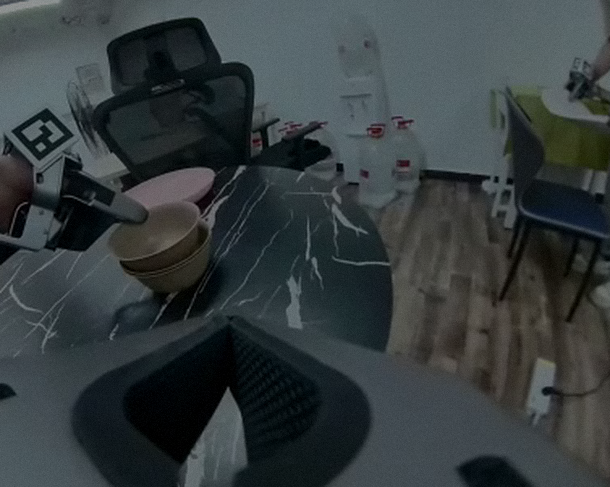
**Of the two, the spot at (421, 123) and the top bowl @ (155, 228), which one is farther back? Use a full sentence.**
Of the spot at (421, 123) and the top bowl @ (155, 228), the more remote from the camera is the spot at (421, 123).

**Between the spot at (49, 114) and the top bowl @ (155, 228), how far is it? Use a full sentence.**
From the top bowl @ (155, 228) to the spot at (49, 114) it is 19.8 cm.

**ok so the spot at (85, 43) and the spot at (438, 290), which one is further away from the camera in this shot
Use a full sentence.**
Between the spot at (85, 43) and the spot at (438, 290), the one lying at greater depth is the spot at (85, 43).

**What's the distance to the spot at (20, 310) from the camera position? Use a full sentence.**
The spot at (20, 310) appears at a camera distance of 21.4 cm.

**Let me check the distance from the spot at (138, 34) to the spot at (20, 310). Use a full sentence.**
The Euclidean distance from the spot at (138, 34) to the spot at (20, 310) measures 66.9 cm.

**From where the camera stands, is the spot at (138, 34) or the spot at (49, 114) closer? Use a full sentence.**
When the spot at (138, 34) and the spot at (49, 114) are compared by distance to the camera, the closer is the spot at (49, 114).

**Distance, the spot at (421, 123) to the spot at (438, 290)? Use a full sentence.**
A straight line from the spot at (421, 123) to the spot at (438, 290) would be 129.8 cm long.

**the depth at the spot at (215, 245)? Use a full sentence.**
The camera is separated from the spot at (215, 245) by 33.7 cm.

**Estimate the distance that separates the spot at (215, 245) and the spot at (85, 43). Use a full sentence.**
The spot at (85, 43) lies at a distance from the spot at (215, 245) of about 516.2 cm.

